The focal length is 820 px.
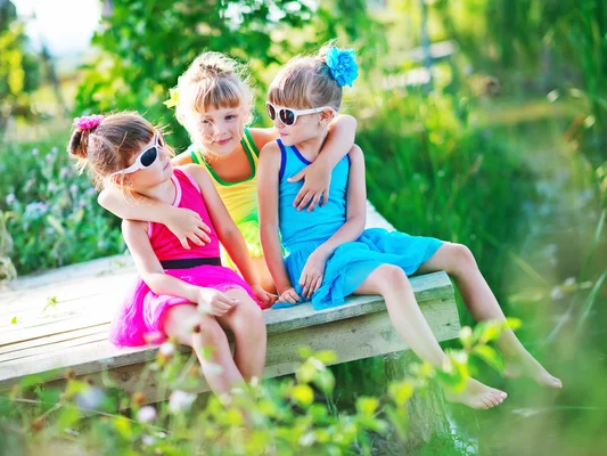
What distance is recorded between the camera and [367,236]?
2.75 metres

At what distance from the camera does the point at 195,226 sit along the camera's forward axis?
8.19 ft

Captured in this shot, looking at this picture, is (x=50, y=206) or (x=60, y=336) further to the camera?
(x=50, y=206)

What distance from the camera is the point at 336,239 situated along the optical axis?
2.61m

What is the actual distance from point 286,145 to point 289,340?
0.66m

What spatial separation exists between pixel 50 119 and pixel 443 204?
4421 millimetres

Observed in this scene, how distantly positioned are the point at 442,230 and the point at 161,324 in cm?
183

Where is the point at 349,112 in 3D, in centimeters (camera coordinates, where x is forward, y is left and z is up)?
(556, -31, 78)

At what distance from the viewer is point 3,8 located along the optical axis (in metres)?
8.52

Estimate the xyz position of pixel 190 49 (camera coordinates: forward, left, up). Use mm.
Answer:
(4603, 632, 1000)

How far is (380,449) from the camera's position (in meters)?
2.70

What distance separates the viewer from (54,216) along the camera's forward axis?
4252mm

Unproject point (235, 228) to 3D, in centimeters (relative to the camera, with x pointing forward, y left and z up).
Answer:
(263, 22, 0)

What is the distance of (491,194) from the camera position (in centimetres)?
471

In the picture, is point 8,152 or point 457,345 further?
point 8,152

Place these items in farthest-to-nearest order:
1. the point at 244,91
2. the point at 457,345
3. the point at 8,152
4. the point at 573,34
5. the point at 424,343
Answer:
the point at 8,152 → the point at 573,34 → the point at 457,345 → the point at 244,91 → the point at 424,343

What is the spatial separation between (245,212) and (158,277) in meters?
0.70

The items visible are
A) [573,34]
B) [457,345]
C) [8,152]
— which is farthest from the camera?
[8,152]

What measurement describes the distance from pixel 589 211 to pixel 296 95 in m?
2.80

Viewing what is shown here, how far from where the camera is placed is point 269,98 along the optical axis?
2.64m

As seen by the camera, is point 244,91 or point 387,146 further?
point 387,146

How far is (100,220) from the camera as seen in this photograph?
4.22m

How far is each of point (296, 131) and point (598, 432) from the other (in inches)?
53.2
